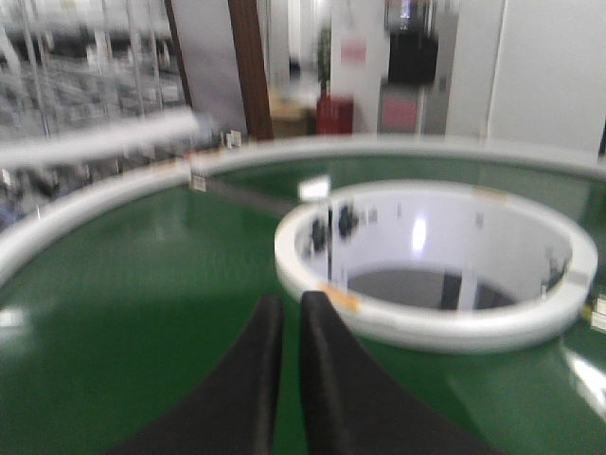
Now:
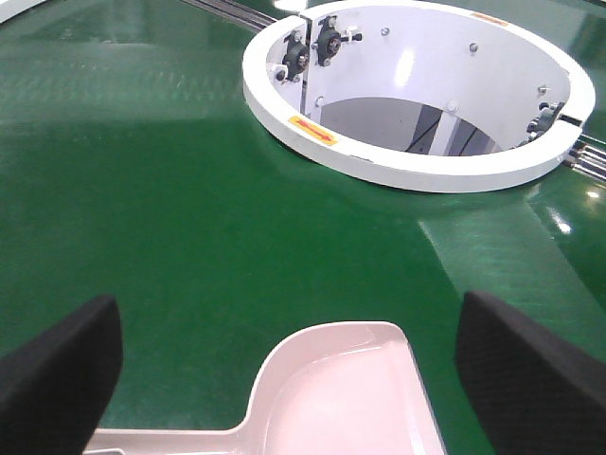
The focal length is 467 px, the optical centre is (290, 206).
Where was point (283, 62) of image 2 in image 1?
[310, 240]
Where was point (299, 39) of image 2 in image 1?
[322, 221]
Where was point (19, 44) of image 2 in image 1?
[85, 241]
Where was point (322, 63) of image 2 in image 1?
[344, 239]
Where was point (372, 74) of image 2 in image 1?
[390, 247]
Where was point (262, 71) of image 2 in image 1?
[292, 249]
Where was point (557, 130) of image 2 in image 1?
[566, 288]
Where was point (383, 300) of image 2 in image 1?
out of view
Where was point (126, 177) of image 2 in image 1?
[173, 351]
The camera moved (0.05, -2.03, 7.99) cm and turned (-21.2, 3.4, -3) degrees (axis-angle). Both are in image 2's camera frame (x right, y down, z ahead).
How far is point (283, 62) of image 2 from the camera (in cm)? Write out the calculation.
In image 1: (310, 240)
Lens distortion: small
With the camera's turn undone = (310, 240) rotated by (21.2, -3.4, 3) degrees = (285, 63)
Shift in x = 285 - 283 = 2 px, too small to triangulate
Estimated depth ≈ 91.4 cm
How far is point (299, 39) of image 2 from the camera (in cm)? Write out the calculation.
In image 1: (322, 221)
Lens distortion: small
With the camera's turn undone = (322, 221) rotated by (21.2, -3.4, 3) degrees = (299, 43)
Shift in y = 43 - 39 = 4 px, too small to triangulate
Estimated depth ≈ 93.2 cm
